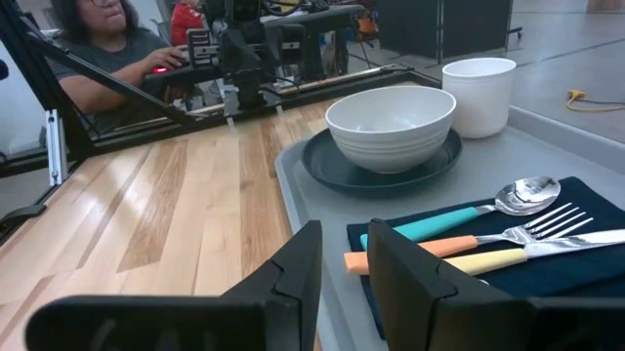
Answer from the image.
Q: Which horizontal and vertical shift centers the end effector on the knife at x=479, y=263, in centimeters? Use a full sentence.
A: Aligning the claw with the knife at x=479, y=263 in the gripper's frame takes 11.4 centimeters to the right and 8.9 centimeters down.
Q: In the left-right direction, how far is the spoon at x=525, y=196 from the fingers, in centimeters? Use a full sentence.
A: To be in line with the spoon at x=525, y=196, the fingertips should slide 18.5 centimeters to the right.
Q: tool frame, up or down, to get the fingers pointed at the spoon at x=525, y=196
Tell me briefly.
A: Move down.
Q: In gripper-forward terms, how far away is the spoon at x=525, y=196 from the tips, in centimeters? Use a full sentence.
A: In the pointing direction, the distance still to close between the jaws and the spoon at x=525, y=196 is 17.1 centimeters.
